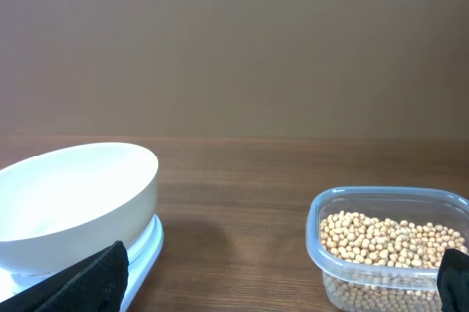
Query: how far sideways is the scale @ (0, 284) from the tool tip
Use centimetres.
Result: Left by 26.5 cm.
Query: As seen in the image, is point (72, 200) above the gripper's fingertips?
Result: Yes.
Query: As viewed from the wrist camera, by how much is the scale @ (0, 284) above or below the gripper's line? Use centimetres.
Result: Down by 17.2 cm.
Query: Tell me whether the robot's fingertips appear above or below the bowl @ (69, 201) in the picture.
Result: Below.
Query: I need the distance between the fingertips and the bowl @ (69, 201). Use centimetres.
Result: Approx. 36.3 cm.
